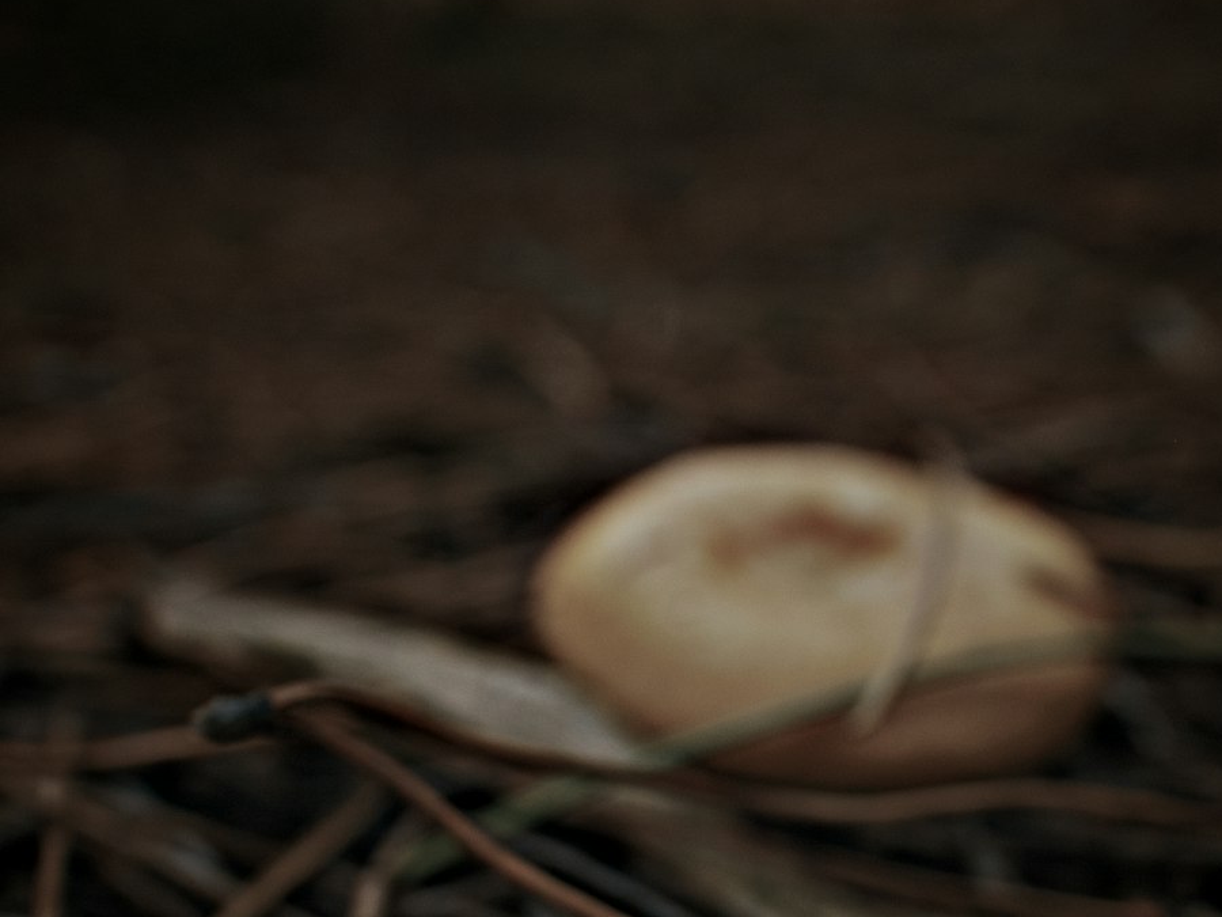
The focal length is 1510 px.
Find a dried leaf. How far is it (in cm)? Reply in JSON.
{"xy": [391, 669], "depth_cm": 21.0}
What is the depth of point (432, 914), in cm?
17.6
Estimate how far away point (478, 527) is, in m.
0.264
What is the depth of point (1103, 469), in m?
0.290
